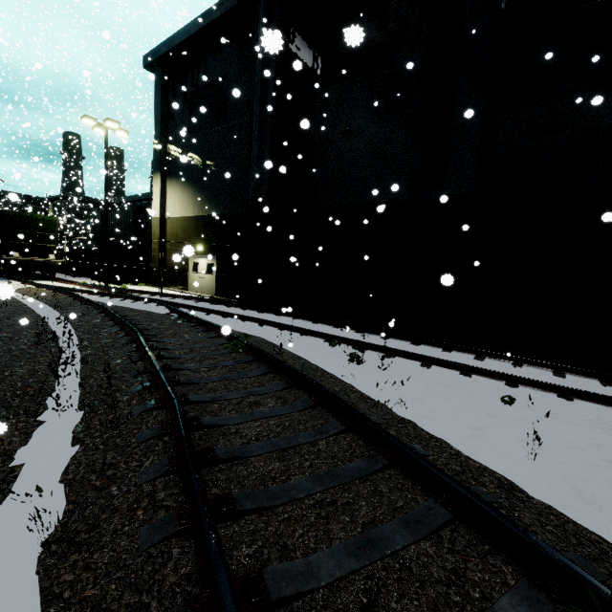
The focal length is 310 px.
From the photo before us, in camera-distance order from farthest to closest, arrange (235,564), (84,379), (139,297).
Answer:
1. (139,297)
2. (84,379)
3. (235,564)

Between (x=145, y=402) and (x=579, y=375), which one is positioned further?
(x=579, y=375)

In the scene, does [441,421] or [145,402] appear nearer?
[145,402]

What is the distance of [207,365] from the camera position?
6070mm

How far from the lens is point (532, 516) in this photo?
281 centimetres

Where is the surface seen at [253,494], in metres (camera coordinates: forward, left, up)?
(2.71, 0.46, -1.67)

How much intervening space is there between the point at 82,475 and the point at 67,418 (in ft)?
4.59

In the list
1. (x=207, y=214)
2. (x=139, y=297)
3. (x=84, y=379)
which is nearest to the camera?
(x=84, y=379)

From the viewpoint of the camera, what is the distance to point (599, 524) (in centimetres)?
287

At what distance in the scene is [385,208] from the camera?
12.3 metres

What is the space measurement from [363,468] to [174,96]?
999 inches

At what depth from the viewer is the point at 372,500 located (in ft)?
9.25

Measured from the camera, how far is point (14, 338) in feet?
22.6

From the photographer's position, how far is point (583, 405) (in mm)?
5496

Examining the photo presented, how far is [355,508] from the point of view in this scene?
8.90 feet

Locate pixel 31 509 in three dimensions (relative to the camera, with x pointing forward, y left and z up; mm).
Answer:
(2549, 2290, -1693)

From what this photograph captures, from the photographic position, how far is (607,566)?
236 centimetres

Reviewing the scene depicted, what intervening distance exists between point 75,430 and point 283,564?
314 cm

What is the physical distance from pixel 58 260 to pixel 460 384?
2367cm

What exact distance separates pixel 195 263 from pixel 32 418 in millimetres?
17724

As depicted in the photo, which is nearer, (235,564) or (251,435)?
(235,564)

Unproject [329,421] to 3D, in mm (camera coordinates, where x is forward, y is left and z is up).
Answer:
(4223, -323, -1590)

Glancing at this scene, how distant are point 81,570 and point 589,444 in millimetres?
6033
